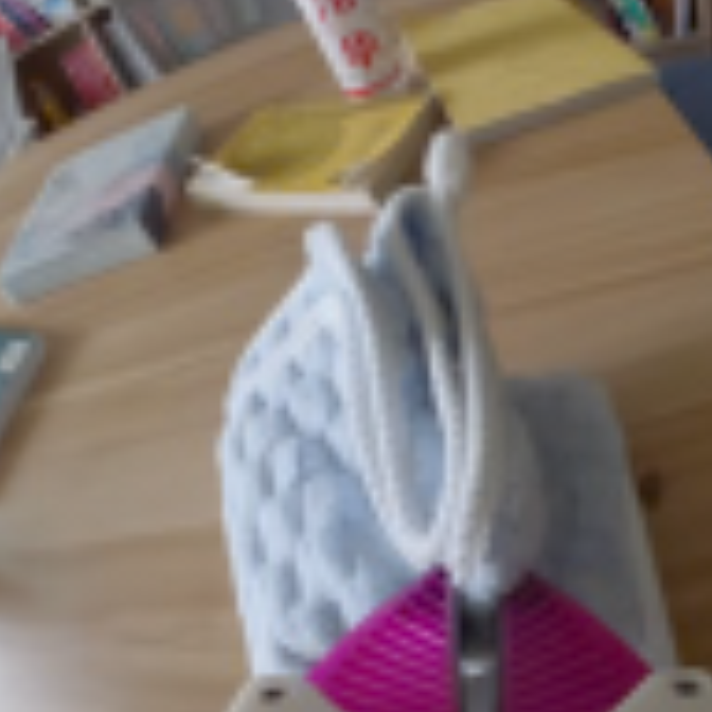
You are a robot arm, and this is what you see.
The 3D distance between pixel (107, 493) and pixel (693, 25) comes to 2080 mm.
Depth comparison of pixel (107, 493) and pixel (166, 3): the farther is pixel (166, 3).
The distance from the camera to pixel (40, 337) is 561 mm.
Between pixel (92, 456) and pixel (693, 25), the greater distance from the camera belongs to pixel (693, 25).
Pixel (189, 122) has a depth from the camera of 689 mm.
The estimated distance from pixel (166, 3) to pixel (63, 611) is 1232 mm.
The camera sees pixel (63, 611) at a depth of 378 mm.
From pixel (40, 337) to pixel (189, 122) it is 296 mm.
